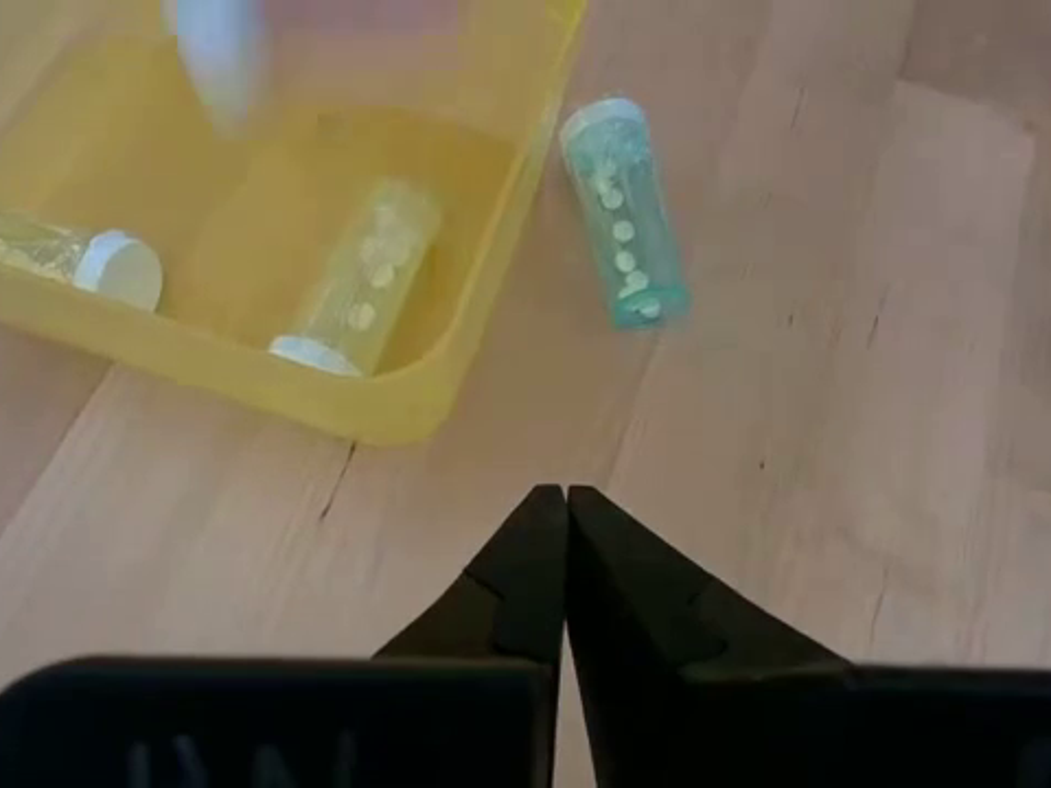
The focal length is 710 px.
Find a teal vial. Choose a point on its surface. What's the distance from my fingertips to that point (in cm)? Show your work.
Where the fingertips would meet: at (564, 524), depth ≈ 11.0 cm
Teal vial: at (618, 211), depth ≈ 21.3 cm
Ahead = object depth - fingertip depth = 21.3 - 11.0 = 10.3 cm
Right of the fingertips ≈ 2.6 cm
Down from the fingertips ≈ -7.6 cm
Distance = √(ahead² + right² + down²) = √(10.3² + 2.6² + (-7.6)²) = 13.1 cm
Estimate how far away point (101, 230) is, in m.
0.22
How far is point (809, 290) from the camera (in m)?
0.22
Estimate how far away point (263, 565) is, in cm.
18.4
